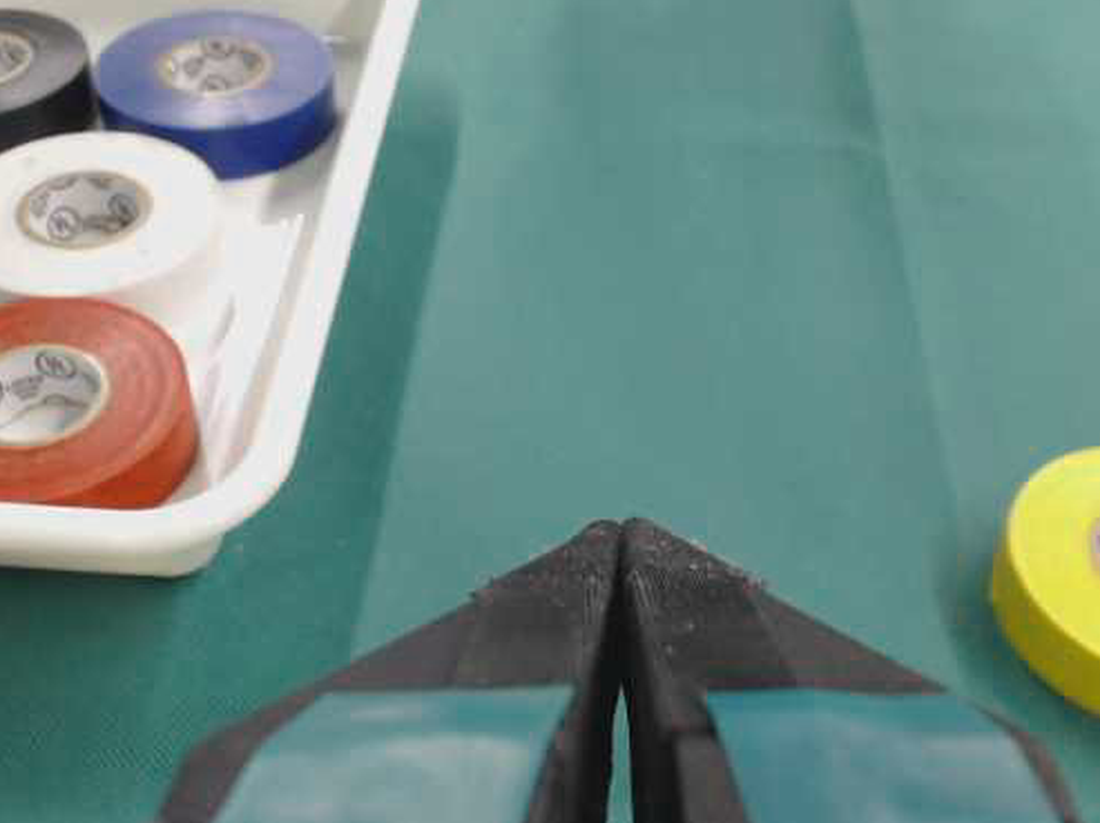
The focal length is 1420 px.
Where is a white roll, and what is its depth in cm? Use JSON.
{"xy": [97, 215], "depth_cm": 33.7}
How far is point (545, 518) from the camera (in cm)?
30.4
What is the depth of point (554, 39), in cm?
45.7
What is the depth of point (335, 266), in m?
0.300
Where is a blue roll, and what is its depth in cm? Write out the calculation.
Position in the image: (226, 83)
Edge pixels: (99, 94), (333, 94)
Apparent size = 333 - 99 = 234 px
True size ≈ 6.1 cm
Depth = focal length × true size / apparent size = 1420 × 6.1 / 234 = 37.0 cm
